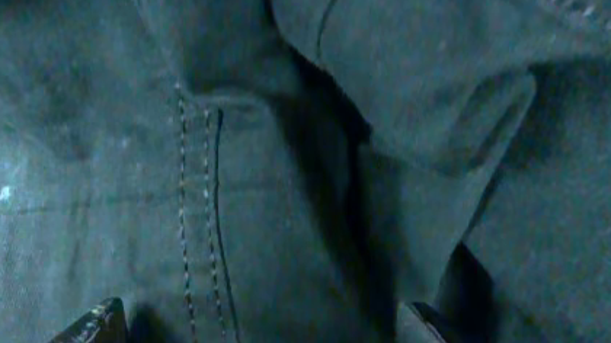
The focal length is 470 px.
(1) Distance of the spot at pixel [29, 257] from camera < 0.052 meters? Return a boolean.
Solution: false
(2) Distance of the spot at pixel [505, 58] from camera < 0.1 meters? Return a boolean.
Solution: true
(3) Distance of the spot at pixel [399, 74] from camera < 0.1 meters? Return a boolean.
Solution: true
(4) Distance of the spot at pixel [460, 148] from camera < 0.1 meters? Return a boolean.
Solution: true
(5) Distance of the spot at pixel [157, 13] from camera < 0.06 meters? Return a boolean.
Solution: false
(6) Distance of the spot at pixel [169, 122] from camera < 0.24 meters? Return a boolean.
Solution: true
